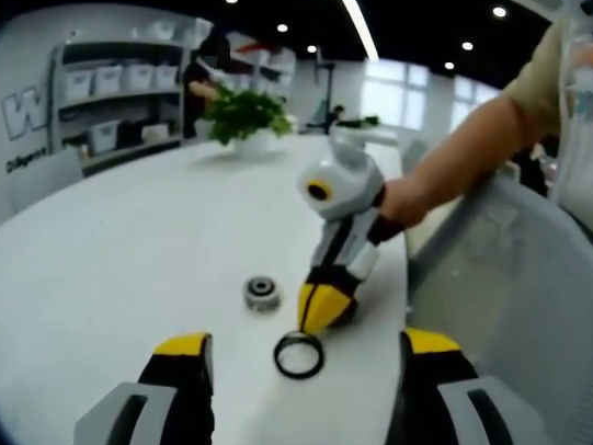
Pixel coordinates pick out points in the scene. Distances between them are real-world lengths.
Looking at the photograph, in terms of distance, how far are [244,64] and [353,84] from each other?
8.283 feet

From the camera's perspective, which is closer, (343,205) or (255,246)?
(343,205)

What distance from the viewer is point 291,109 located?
473.5 cm

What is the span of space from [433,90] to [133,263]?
5311 mm

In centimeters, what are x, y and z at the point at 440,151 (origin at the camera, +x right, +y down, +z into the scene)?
(17.9, -8.9, 24.2)

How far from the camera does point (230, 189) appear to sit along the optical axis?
1.897 ft

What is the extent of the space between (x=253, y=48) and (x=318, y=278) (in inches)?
160.07

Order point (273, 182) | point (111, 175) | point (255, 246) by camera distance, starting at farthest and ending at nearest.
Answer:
point (111, 175) → point (273, 182) → point (255, 246)

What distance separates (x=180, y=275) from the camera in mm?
278

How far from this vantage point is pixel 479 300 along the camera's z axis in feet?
0.594

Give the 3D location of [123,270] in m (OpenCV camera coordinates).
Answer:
(-0.255, 0.068, 0.268)

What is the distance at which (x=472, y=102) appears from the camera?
3.326 meters

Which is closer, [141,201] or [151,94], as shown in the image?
[141,201]

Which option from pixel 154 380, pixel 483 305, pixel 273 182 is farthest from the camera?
pixel 273 182

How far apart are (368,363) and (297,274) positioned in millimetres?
148

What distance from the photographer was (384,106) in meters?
4.157

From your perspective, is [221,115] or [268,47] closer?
[221,115]

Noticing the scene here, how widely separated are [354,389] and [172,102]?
3.121m

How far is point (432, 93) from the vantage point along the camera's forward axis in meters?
3.659

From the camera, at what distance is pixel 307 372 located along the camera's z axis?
17.5 centimetres

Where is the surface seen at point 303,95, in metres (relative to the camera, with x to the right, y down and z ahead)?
(0.131, -2.749, 4.532)

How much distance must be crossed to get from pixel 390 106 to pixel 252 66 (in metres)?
2.862

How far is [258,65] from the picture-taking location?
2820 mm
